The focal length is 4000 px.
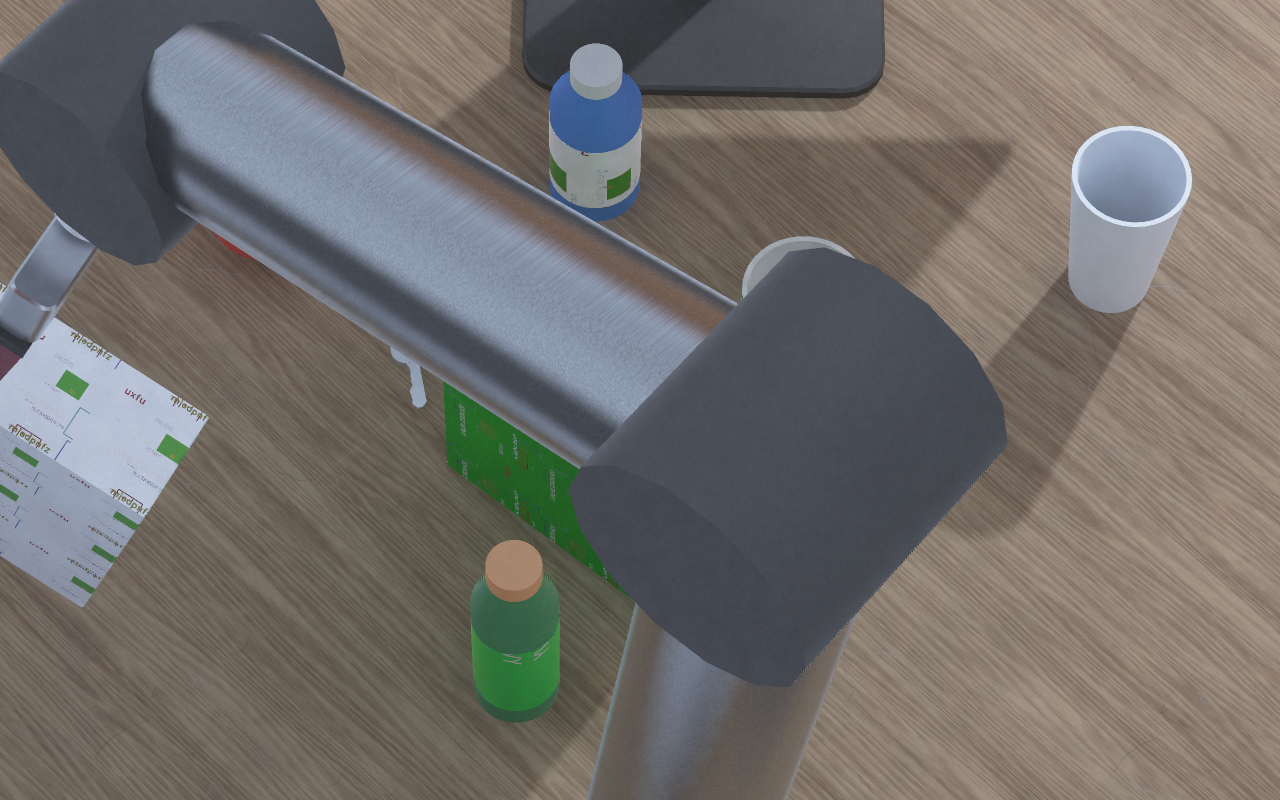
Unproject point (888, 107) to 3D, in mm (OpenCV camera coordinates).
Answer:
(150, -177, 2414)

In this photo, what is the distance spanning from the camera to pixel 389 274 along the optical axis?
1558 millimetres

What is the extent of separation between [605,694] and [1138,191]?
431mm

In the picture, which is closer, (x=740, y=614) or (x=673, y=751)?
(x=740, y=614)

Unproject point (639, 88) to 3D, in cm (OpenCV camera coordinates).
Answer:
(0.0, -18.8, 240.8)

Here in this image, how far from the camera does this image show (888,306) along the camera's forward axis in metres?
1.42

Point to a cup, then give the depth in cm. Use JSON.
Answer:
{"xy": [1123, 214], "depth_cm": 233.8}

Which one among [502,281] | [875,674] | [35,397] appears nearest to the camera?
[502,281]

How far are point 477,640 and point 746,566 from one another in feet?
2.55

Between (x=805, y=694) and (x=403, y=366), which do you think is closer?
(x=805, y=694)

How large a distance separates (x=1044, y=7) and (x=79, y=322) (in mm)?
620

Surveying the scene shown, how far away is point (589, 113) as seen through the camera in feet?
7.50

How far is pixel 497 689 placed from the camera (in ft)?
7.14

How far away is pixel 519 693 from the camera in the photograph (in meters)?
2.17

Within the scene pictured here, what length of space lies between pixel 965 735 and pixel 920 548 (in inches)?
4.65

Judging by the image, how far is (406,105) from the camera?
7.904ft

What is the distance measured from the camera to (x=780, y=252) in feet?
7.41

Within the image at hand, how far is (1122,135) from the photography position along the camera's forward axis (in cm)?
227.9
